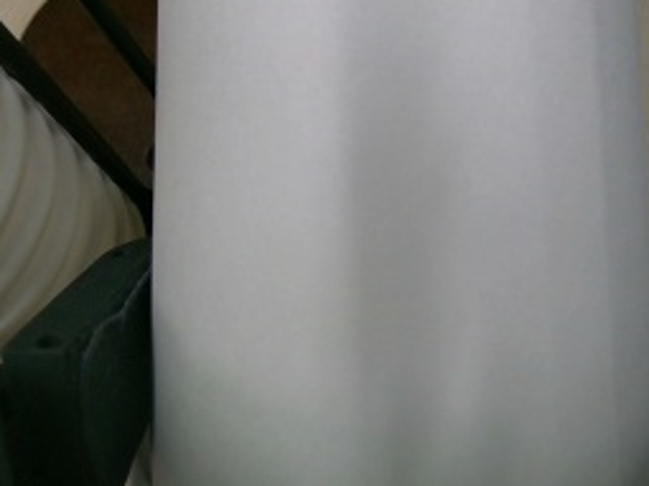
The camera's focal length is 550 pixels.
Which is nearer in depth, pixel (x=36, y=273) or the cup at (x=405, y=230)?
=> The cup at (x=405, y=230).
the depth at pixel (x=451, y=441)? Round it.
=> 2 inches.
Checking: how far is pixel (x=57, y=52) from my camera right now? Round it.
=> 9 inches.
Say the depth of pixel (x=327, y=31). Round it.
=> 2 inches.
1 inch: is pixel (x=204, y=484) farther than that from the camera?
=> Yes.
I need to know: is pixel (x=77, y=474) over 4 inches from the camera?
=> No.
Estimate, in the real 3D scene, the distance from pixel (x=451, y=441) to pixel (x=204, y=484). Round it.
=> 1 inch.
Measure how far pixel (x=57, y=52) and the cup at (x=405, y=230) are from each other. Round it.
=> 9 inches.
